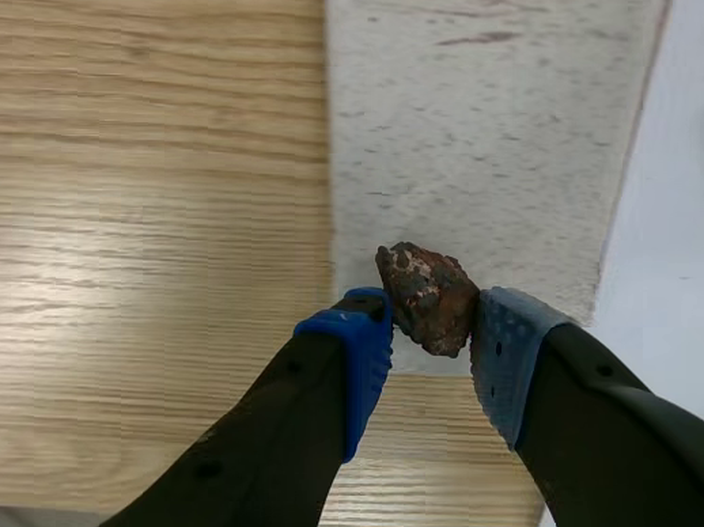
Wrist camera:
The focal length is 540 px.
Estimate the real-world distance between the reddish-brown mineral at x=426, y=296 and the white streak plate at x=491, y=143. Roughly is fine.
It comes to 4cm.
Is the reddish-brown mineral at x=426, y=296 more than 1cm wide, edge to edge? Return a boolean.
true
